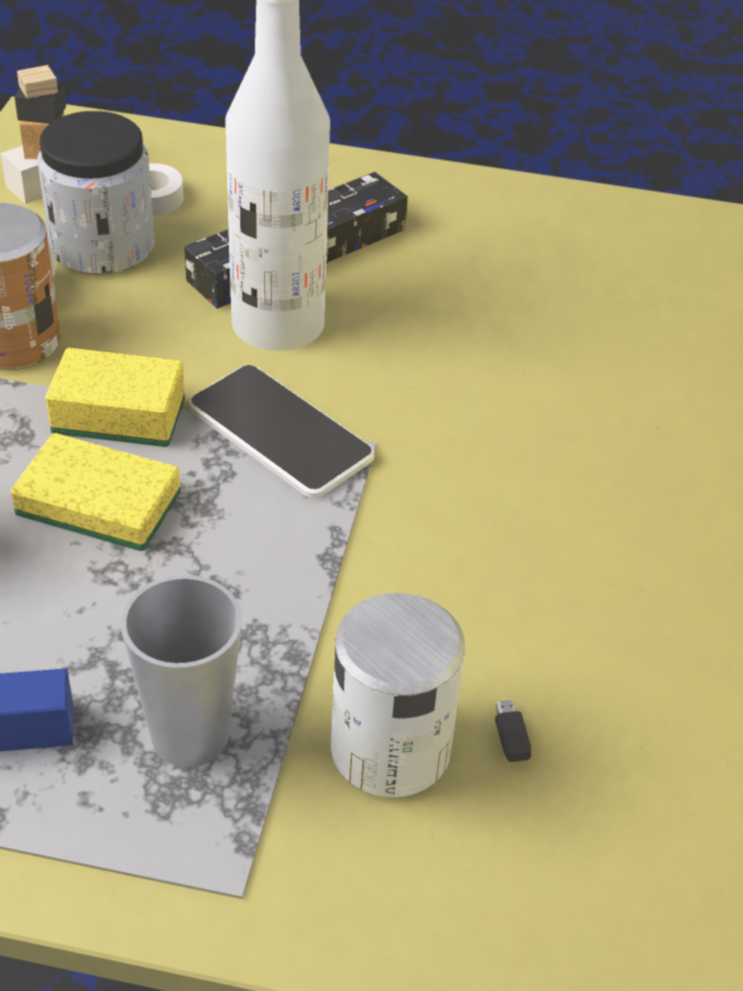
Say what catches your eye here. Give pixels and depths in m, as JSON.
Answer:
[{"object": "can", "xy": [396, 693], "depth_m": 0.808}, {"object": "sponge", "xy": [116, 397], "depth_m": 1.069}]

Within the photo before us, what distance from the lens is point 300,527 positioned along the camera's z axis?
40.79 inches

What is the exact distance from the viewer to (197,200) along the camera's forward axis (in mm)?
1321

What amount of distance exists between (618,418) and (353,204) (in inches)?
12.12

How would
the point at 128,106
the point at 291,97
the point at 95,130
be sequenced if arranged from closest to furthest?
1. the point at 291,97
2. the point at 95,130
3. the point at 128,106

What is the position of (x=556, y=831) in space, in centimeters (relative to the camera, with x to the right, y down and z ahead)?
(11.0, 20.0, 87.4)

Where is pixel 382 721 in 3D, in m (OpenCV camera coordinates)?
(0.006, 0.127, 0.828)

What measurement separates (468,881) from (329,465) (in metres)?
0.341

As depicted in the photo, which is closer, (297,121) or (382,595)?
(382,595)

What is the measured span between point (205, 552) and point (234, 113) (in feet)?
1.037

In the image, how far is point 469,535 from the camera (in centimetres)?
104.2

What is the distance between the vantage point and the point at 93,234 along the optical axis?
1202 millimetres

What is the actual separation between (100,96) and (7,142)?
1.776m

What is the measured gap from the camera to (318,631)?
970 millimetres

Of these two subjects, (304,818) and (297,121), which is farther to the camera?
(297,121)

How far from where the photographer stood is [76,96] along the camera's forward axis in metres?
3.059

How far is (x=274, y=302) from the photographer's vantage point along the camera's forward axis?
114.3cm

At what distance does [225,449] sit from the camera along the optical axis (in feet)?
3.574
